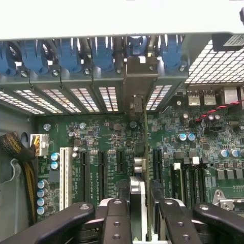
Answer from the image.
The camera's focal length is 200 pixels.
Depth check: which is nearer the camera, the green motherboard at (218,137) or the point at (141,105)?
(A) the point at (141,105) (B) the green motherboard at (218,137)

A

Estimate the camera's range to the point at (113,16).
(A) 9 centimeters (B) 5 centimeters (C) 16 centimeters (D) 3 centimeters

A

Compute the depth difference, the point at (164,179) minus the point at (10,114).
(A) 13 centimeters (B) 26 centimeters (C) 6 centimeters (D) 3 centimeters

D

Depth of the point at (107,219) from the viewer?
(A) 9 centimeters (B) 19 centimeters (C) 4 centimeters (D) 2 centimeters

A

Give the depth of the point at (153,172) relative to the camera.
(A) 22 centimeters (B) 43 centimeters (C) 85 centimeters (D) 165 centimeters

A

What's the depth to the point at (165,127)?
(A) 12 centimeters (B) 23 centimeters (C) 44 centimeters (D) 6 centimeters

B

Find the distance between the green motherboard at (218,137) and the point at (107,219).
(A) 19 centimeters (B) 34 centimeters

A

